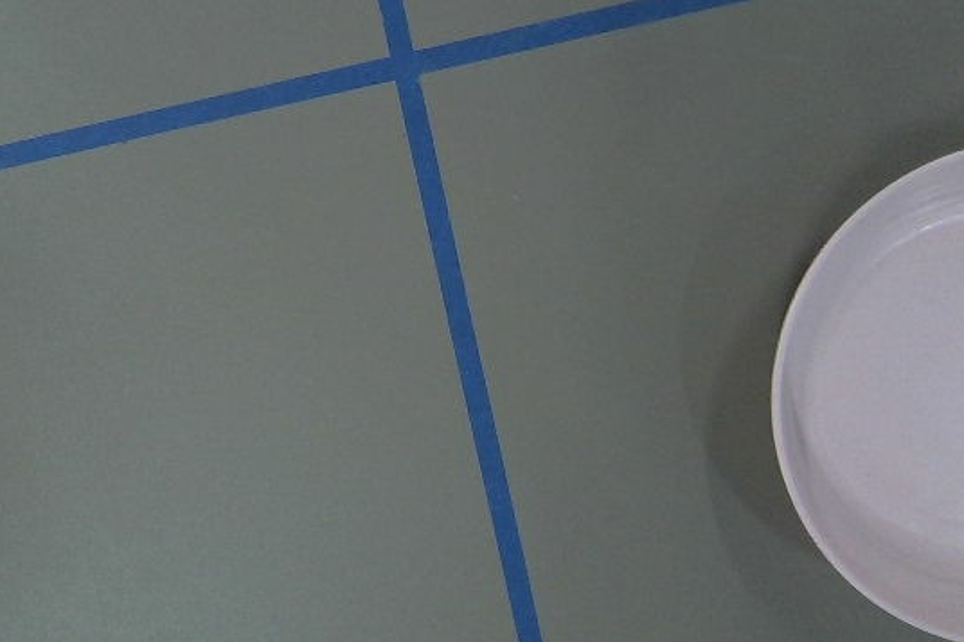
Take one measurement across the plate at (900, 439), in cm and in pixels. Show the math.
True size: about 15.6 cm
Edge pixels: (871, 198), (871, 601)
Size in the image = 601 - 198 = 403 px
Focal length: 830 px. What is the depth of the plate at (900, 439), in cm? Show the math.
Depth = focal length * true size / size in the image = 830 * 15.6 / 403 = 32.1 cm
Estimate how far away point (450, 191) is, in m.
0.35
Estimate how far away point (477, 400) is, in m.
0.35
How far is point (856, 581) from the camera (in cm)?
32.2
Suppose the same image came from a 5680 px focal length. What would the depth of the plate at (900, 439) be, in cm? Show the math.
Depth = focal length * true size / size in the image = 5680 * 15.6 / 403 = 219.9 cm
